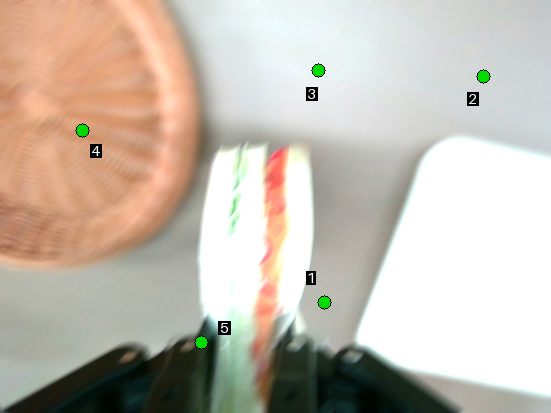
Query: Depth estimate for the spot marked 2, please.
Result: 0.296 m
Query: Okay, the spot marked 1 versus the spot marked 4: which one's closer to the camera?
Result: the spot marked 4
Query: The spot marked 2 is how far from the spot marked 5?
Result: 0.322 m
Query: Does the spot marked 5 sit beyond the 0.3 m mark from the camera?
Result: no
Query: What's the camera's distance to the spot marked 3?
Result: 0.297 m
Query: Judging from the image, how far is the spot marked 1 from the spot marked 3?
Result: 0.246 m
